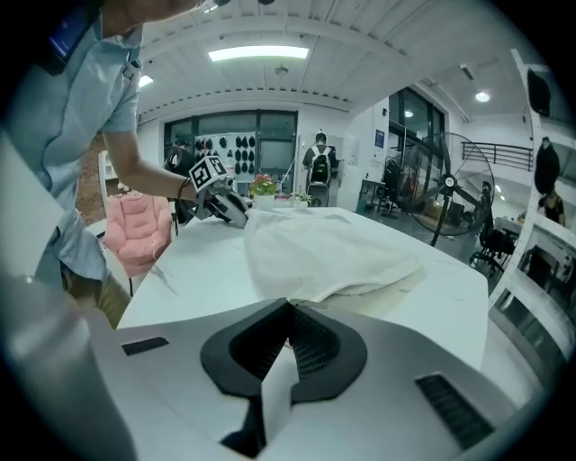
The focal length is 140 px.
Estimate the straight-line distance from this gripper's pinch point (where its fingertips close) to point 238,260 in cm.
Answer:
14.4

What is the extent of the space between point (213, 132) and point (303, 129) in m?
2.222

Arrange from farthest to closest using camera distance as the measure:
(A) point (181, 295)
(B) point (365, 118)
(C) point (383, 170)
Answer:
(C) point (383, 170) → (B) point (365, 118) → (A) point (181, 295)

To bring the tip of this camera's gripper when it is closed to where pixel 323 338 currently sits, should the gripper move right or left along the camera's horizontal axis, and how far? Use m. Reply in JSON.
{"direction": "right", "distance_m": 0.028}

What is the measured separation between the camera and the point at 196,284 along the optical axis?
0.162 meters

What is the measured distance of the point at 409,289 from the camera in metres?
0.169

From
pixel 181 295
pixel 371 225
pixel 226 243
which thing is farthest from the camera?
pixel 371 225

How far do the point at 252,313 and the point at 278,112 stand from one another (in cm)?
399.5

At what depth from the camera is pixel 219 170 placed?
11.96 inches

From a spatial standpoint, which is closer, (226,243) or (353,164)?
(226,243)

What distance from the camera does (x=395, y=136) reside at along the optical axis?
9.763ft

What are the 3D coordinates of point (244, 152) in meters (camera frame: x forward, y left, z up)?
(2.961, 1.097, 1.986)

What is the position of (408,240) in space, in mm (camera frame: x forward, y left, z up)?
(359, -388, -24)

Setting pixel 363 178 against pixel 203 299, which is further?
pixel 363 178

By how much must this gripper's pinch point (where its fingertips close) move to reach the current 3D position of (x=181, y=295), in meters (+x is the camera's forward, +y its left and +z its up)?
(0.031, 0.131, -0.027)

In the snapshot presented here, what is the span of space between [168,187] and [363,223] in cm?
67.1

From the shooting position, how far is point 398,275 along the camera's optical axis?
197mm

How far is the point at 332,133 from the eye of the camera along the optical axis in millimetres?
2636

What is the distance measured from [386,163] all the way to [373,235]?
159.06 inches

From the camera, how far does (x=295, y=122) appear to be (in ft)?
9.196

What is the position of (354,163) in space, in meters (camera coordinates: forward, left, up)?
(2.690, -1.467, 1.577)

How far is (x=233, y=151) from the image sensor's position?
2919 millimetres

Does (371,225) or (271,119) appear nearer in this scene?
(371,225)

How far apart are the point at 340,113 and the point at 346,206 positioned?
2.245m

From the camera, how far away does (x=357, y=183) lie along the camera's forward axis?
2.709m

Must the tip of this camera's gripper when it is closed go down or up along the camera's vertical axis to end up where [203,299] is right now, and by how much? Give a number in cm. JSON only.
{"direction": "down", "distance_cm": 2.9}

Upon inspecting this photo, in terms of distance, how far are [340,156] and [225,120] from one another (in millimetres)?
2920
